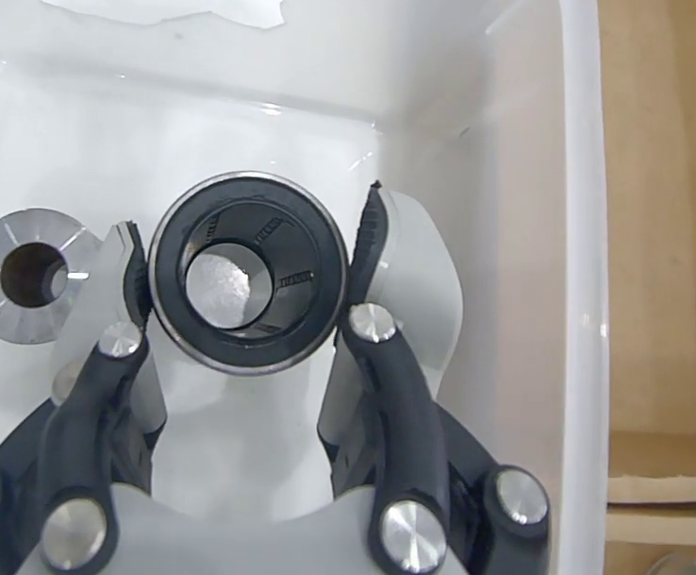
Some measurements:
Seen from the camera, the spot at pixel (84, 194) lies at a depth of 16 cm.
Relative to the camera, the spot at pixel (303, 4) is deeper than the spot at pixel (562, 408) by 2 cm.
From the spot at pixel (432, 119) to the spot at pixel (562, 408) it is 11 cm.
